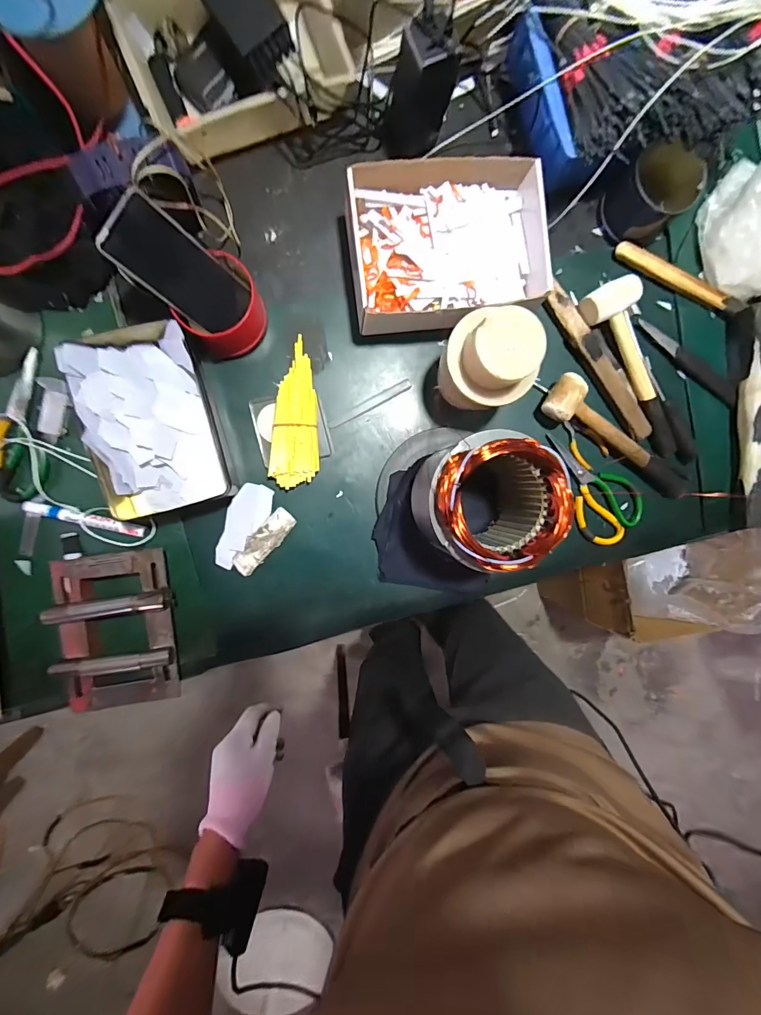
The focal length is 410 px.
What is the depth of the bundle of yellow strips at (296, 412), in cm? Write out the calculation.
Opposite edges: (298, 334), (298, 486)
True span parallel to the image plane ~ 20.2 cm
Span in pixels = 486 - 334 = 152 px
Distance from the camera = focal length * true span / span in pixels = 410 * 20.2 / 152 = 54.5 cm
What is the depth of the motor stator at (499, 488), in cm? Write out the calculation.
Opposite edges: (410, 501), (573, 501)
True span parallel to the image plane ~ 20.1 cm
Span in pixels = 573 - 410 = 163 px
Distance from the camera = focal length * true span / span in pixels = 410 * 20.1 / 163 = 50.6 cm
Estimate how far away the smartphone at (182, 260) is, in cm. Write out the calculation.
Opposite edges: (110, 213), (239, 321)
True span parallel to the image plane ~ 19.3 cm
Span in pixels = sqrt((239 - 110)**2 + (321 - 213)**2) = 168 px
Distance from the camera = focal length * true span / span in pixels = 410 * 19.3 / 168 = 47.1 cm
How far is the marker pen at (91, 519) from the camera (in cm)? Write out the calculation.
Opposite edges: (22, 504), (145, 533)
True span parallel to the image plane ~ 16.1 cm
Span in pixels = sqrt((145 - 22)**2 + (533 - 504)**2) = 126 px
Distance from the camera = focal length * true span / span in pixels = 410 * 16.1 / 126 = 52.4 cm
